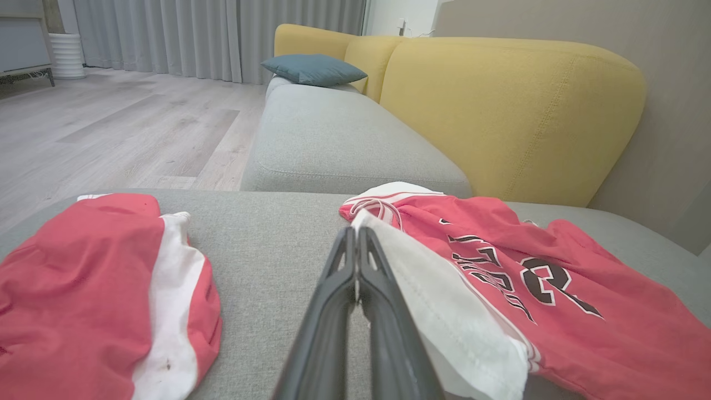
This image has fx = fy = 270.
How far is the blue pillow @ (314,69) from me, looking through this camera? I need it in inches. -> From the viewpoint of this photo, the blue pillow @ (314,69) is 59.4 inches away.
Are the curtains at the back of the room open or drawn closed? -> Drawn closed
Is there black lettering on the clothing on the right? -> Yes, there is black lettering on the red fabric.
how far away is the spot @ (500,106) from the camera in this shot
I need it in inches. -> Measured from the camera, the spot @ (500,106) is 26.3 inches away.
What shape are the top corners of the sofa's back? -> They are smoothly rounded.
